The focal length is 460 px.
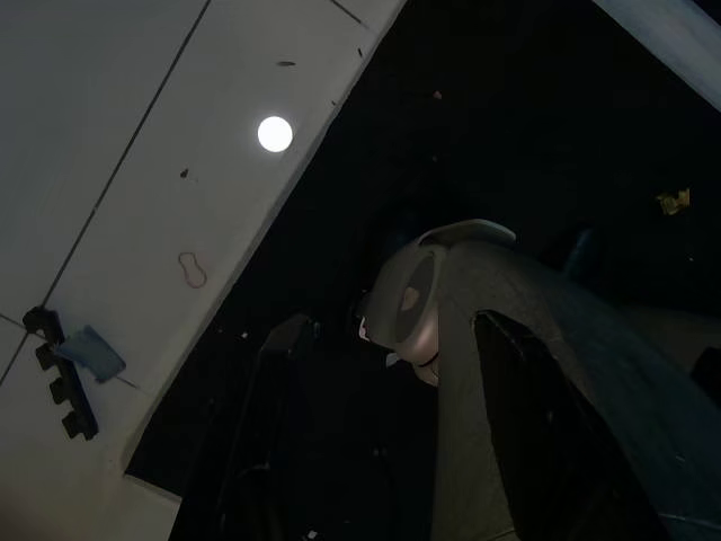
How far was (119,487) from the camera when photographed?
68.5 cm

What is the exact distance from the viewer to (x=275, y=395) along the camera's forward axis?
7.8 cm

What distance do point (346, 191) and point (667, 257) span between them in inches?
18.48

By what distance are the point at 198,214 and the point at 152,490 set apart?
1.432 ft

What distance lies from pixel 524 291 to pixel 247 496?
0.137m

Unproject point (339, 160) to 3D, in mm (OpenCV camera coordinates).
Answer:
(-36, -138, 590)

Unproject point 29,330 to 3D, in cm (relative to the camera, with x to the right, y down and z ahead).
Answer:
(-46.2, 8.7, 61.5)

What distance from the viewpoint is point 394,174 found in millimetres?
597

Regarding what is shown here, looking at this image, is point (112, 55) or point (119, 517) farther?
point (119, 517)

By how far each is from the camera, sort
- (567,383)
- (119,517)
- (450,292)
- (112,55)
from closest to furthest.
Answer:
(567,383), (450,292), (112,55), (119,517)

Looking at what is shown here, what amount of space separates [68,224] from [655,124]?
0.789 m

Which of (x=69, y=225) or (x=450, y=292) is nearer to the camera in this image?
(x=450, y=292)

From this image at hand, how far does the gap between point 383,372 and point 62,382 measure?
45.3 centimetres

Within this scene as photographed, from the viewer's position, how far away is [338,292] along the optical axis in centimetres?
63.1

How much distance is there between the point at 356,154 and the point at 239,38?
0.199 m

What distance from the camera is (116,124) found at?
1.869 ft

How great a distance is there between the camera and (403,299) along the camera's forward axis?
311 millimetres

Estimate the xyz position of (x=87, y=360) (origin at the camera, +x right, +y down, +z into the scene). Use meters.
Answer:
(-0.389, 0.128, 0.625)

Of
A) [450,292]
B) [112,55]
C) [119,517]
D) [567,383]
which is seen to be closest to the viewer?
[567,383]

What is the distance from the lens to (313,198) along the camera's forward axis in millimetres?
600

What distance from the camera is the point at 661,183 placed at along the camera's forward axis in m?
0.623

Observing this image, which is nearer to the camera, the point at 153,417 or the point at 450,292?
the point at 450,292

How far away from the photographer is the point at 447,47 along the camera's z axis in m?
0.563
